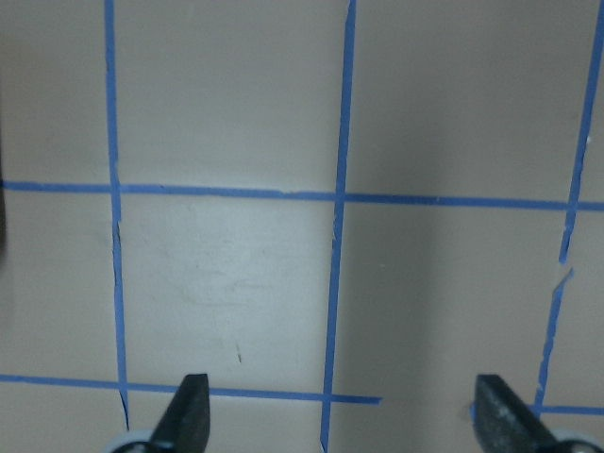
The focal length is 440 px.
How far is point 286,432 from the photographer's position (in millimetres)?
516

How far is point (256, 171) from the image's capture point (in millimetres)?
452

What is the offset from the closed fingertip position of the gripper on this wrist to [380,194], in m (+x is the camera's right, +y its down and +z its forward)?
(0.066, -0.090, 0.292)

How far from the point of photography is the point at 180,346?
49.7 centimetres

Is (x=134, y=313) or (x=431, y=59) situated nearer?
(x=431, y=59)

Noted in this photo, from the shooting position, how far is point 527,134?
434 mm

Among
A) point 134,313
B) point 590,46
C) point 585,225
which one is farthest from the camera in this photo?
point 134,313

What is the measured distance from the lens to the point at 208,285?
480 mm

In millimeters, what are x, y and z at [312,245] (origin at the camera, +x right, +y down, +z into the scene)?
(7, 22, 467)

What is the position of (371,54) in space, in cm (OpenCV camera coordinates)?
(6.3, -16.7, 42.4)

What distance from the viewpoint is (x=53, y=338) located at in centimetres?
50.1

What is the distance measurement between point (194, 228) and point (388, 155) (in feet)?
0.713

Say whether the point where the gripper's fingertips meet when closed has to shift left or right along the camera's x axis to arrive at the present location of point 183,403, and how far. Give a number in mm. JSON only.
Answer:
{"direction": "left", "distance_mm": 47}

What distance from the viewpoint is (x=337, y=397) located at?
503 millimetres

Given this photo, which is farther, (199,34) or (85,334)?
(85,334)

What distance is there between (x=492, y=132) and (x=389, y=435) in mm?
359

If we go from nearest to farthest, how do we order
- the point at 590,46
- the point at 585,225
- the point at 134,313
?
the point at 590,46, the point at 585,225, the point at 134,313

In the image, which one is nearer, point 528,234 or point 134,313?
point 528,234

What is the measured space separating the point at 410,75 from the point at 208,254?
278mm

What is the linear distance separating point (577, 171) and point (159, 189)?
0.428 meters

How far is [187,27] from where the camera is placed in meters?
0.425

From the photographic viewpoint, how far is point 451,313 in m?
0.477

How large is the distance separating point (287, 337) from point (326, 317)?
5.0cm

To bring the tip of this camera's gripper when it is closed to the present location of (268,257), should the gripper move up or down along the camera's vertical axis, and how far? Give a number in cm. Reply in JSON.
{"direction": "up", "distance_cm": 2.5}

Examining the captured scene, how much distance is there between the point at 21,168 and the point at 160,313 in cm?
21.3

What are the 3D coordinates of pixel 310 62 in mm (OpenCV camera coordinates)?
(4, -160, 428)

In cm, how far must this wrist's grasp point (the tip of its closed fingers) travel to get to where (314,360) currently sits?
34.7
